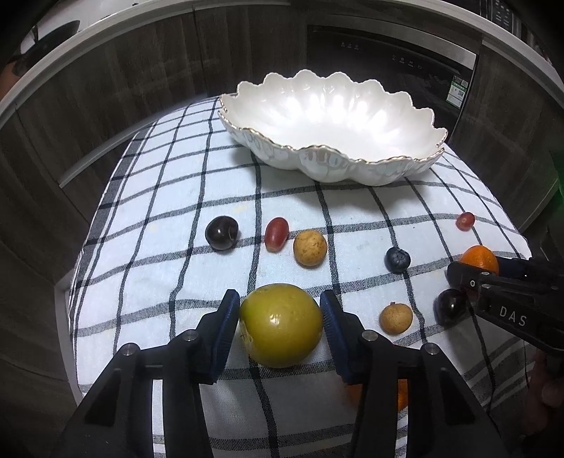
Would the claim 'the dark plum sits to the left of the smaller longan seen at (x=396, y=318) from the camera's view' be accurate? Yes.
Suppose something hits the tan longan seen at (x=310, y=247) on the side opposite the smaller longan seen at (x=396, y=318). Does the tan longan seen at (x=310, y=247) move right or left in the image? Right.
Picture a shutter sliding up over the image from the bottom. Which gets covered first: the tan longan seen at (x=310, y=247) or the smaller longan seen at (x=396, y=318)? The smaller longan.
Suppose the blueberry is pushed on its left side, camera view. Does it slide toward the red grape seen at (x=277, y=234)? No.
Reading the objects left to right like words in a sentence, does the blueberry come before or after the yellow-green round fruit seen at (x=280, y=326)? After.
